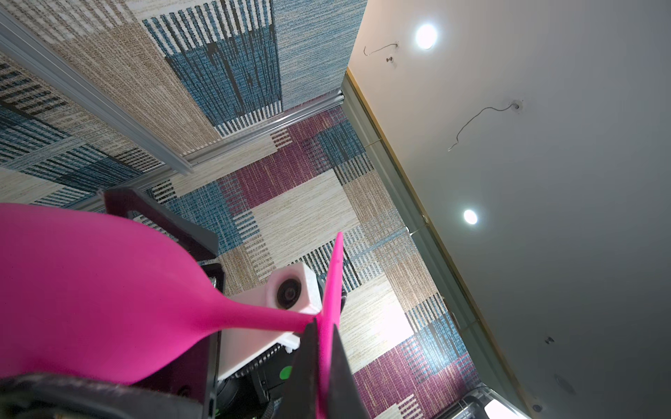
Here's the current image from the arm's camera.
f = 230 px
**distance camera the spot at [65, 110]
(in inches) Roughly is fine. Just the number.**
17

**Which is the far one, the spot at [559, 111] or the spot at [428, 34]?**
spot at [428, 34]

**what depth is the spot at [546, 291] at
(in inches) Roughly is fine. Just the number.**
66

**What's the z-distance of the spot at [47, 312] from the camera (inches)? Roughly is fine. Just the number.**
3

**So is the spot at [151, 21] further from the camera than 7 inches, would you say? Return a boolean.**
true

